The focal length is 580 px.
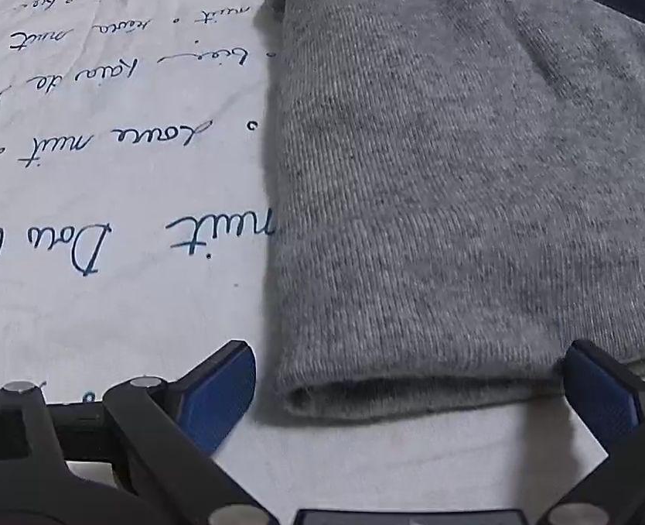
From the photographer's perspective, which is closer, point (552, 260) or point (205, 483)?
point (205, 483)

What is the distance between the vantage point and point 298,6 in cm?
26.4

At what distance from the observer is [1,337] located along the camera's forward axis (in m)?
0.17

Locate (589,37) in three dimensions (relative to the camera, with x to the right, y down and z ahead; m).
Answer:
(0.113, -0.096, 0.215)

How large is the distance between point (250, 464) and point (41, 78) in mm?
259

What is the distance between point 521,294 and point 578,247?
0.084 ft

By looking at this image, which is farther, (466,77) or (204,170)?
(204,170)

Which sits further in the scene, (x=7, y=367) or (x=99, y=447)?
(x=7, y=367)

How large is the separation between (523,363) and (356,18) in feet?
0.54

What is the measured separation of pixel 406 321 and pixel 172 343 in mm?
75

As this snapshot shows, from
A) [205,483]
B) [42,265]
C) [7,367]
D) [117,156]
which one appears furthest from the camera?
[117,156]

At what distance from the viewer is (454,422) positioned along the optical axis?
0.15 m

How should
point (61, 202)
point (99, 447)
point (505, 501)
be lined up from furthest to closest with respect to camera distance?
point (61, 202) > point (505, 501) > point (99, 447)

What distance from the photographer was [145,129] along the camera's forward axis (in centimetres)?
25.2

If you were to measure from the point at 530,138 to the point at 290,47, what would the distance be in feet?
0.39

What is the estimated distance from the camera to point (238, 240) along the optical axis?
7.91 inches

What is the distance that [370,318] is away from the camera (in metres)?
0.14

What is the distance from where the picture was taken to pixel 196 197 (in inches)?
8.57

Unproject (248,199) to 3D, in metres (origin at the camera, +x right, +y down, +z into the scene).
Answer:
(-0.028, -0.023, 0.215)

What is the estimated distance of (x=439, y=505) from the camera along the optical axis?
0.443 ft

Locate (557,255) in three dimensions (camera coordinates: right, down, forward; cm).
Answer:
(6.5, -0.1, 15.2)

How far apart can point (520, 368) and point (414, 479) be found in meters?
0.04

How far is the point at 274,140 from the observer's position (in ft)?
0.79
